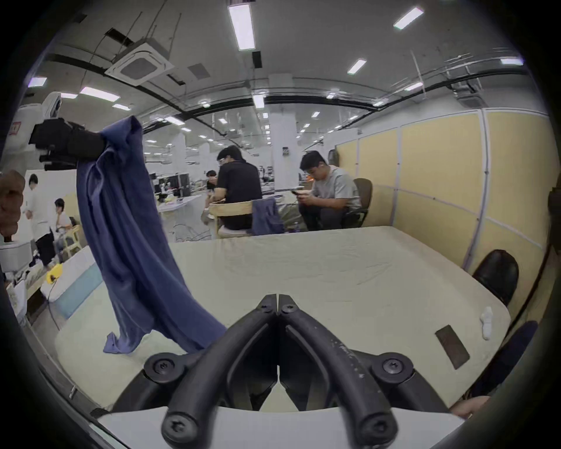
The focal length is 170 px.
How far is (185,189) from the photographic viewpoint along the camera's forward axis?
6.149 m

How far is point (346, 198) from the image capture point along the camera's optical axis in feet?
4.330

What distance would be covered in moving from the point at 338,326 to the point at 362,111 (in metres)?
9.127

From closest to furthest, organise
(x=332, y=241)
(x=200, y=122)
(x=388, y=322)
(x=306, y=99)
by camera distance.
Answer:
(x=388, y=322) < (x=332, y=241) < (x=306, y=99) < (x=200, y=122)

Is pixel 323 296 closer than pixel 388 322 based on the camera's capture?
No

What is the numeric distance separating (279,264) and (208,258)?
0.406 metres

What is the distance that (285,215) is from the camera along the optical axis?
2116mm

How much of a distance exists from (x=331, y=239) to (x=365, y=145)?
69.45 inches

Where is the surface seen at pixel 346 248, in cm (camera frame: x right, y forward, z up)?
(36.8, 88.2, -13.1)

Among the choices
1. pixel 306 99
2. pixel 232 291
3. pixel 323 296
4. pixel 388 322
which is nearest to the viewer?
pixel 388 322

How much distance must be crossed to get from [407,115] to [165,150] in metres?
10.682

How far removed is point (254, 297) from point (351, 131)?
353.6 centimetres

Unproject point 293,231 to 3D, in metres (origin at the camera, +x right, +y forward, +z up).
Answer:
(0.174, 2.205, -0.084)

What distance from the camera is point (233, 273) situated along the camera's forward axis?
2.388 ft

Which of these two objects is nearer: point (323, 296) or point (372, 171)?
point (323, 296)

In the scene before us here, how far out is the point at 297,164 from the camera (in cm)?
638.0

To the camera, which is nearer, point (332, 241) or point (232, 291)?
point (232, 291)

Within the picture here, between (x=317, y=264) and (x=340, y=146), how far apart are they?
2837 millimetres

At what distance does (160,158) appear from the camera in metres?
6.131

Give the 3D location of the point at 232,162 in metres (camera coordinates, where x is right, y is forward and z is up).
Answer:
(-0.417, 1.329, 0.535)

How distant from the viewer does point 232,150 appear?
4.662 ft

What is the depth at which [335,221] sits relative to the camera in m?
1.355

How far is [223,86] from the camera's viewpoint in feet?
15.209
